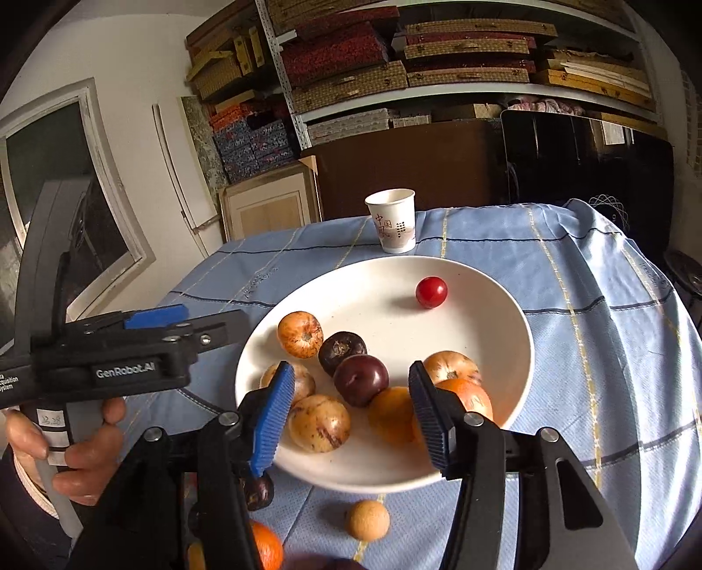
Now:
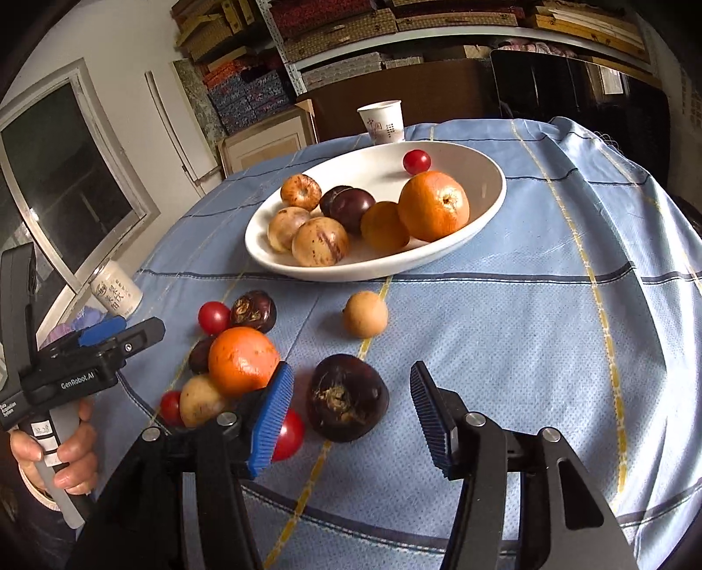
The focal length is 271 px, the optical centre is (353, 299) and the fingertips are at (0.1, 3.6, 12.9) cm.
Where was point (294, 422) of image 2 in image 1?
out of view
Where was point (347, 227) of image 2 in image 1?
[351, 405]
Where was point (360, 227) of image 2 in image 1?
[367, 411]
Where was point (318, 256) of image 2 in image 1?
[317, 448]
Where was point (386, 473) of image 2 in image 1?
out of view
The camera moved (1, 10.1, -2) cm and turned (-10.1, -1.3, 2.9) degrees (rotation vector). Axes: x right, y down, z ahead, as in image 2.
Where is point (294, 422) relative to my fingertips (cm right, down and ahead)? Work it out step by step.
Match in image 1: out of view, so can't triangulate
Depth by eye ≈ 12.5 cm
Right of the camera ≈ -3.0 cm
Down from the camera ≈ 6.3 cm
From the fingertips = (right, down, depth) - fingertips = (-3.0, 6.3, 12.5) - (0.1, 3.6, 12.9) = (-3.1, 2.7, -0.4) cm
Would closing now pinch that exact spot? no
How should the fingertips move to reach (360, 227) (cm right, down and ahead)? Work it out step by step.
Match in image 1: (367, 411)
Lens distortion: small
With the camera's turn undone = (367, 411) rotated by (10.1, 1.3, -2.9) degrees = (376, 358)
Shift in y = 358 - 227 = 131 px
Pixels from centre = 358 - 299 = 59 px
Depth = (focal length · move down - pixels from centre · move ahead) / shift = (271 · 10.1 - 59 · (-2)) / 131 = (2737.1 - (-118)) / 131 = 2855.1 / 131 = 21.8 cm
Right of the camera = (x - centre x) · depth / focal length = (360 - 353) · 21.8 / 271 = 0.6 cm
Down from the camera = (y - centre y) · depth / focal length = (227 - 299) · 21.8 / 271 = -5.8 cm
From the fingertips = (right, down, depth) - fingertips = (0.6, -5.8, 21.8) - (0.1, 3.6, 12.9) = (0.5, -9.4, 8.9) cm
Would closing now pinch that exact spot? no
